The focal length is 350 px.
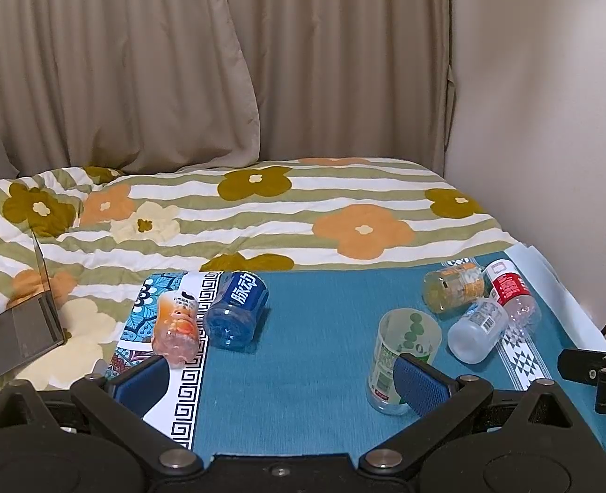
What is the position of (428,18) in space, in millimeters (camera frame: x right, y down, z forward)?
(561, -1005, 1221)

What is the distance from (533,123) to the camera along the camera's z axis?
0.916 meters

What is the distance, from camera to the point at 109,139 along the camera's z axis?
137.3 centimetres

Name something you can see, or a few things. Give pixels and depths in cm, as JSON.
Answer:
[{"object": "laptop", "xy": [26, 324], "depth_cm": 65.4}]

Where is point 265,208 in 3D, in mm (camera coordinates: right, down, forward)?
(-117, -118, 1086)

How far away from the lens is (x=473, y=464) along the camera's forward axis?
53mm

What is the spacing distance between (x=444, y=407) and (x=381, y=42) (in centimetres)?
154.9

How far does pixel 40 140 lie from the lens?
48.45 inches

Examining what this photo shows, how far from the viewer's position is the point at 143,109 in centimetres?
128.8

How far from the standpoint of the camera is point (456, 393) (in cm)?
8.5

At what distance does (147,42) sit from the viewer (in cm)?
112.7

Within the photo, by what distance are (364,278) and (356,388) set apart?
201 millimetres

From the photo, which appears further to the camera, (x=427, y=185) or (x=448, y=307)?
(x=427, y=185)

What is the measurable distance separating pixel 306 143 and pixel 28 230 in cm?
118.4

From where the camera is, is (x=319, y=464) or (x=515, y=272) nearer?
(x=319, y=464)

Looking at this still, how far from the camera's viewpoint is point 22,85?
105.5cm

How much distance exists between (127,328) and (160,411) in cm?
14.9

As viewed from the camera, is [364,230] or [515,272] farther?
[364,230]
